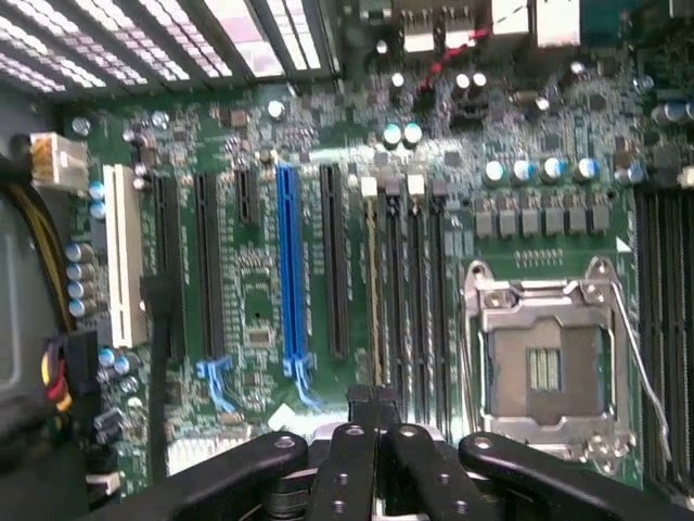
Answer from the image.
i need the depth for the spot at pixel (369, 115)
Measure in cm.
20.5 centimetres
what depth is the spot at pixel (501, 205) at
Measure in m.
0.200 metres
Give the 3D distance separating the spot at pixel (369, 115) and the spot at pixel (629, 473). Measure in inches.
8.2 inches
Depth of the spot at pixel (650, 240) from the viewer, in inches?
7.6 inches
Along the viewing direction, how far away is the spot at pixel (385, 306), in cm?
20.4 centimetres
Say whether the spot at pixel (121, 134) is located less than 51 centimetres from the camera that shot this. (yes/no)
yes
